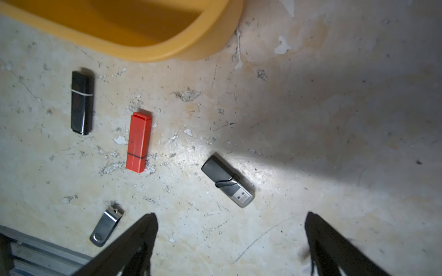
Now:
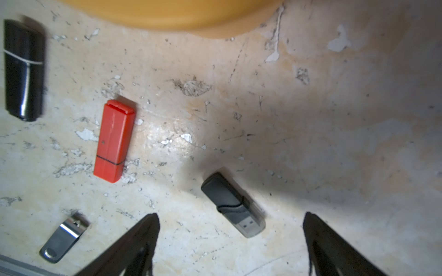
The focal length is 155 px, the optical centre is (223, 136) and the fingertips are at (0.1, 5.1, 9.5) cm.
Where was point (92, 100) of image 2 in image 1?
[123, 115]
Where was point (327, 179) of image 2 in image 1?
[298, 151]
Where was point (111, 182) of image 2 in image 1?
[138, 173]
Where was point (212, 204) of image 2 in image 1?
[212, 182]
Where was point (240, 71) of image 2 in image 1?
[218, 79]
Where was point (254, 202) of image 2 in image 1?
[244, 177]
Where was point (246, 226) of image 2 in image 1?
[239, 197]
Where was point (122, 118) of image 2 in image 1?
[143, 123]
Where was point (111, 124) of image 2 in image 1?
[136, 128]
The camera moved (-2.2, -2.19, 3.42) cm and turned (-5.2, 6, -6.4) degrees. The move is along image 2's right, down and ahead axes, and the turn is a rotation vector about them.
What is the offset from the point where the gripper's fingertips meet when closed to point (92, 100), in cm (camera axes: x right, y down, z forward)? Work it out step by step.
In image 1: (123, 115)
Lens distortion: small
Without the rotation = (123, 115) rotated by (5.2, -6, 6.4) degrees = (100, 85)
Parallax in y = 85 − 100 = -15 px
Pixels from centre = 85 − 136 = -51 px
Depth = (focal length × move down − pixels from centre × move ahead) ÷ parallax = (155 × (-2.19) − (-51) × 3.42) ÷ (-15) = (-339.45 − (-174.42)) ÷ (-15) = -165.03 ÷ (-15) = 11.0 cm
Right of the camera ≈ -9.3 cm
Down from the camera ≈ -2.3 cm
Offset = (right, down, depth) − fingertips = (-9.3, -2.3, 11.0) − (0.1, 5.1, 9.5) = (-9.4, -7.4, 1.5) cm
Between the fingers? no
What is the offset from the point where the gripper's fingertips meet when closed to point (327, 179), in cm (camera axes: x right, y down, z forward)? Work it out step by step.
In image 1: (298, 151)
Lens distortion: small
Without the rotation = (298, 151) rotated by (5.2, -6, 6.4) degrees = (277, 144)
Parallax in x = 277 − 327 = -50 px
Pixels from centre = 277 − 223 = 54 px
Depth = (focal length × move right − pixels from centre × move ahead) ÷ parallax = (155 × (-2.2) − 54 × 3.42) ÷ (-50) = (-341 − 184.68) ÷ (-50) = -525.68 ÷ (-50) = 10.5 cm
Right of the camera = (x − centre x) × depth ÷ focal length = (327 − 223) × 10.5 ÷ 155 = 7.0 cm
Down from the camera = (y − centre y) × depth ÷ focal length = (179 − 136) × 10.5 ÷ 155 = 2.9 cm
Offset = (right, down, depth) − fingertips = (7.0, 2.9, 10.5) − (0.1, 5.1, 9.5) = (6.9, -2.2, 1.0) cm
Between the fingers? no
